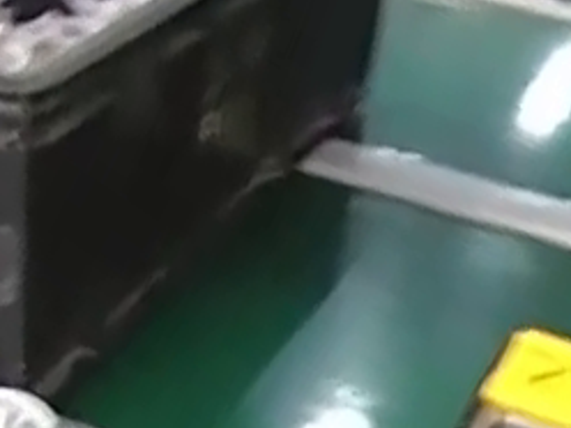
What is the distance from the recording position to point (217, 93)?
73.0 cm

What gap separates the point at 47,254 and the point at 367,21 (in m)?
0.394

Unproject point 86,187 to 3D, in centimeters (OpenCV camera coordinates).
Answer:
(-8.9, -1.2, 62.1)

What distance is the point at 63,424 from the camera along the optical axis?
59.2cm

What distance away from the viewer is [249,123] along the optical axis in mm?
800

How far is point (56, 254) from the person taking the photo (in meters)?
0.609

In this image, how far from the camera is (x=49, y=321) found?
0.633 m

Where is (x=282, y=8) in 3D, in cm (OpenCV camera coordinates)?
(-0.2, -11.2, 76.5)

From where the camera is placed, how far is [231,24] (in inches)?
27.60

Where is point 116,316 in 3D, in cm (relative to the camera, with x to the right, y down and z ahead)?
(-8.3, 5.1, 68.6)

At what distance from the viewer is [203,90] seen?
27.67 inches

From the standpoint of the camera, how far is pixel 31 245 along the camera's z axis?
1.897 feet

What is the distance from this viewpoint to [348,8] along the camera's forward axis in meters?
0.893
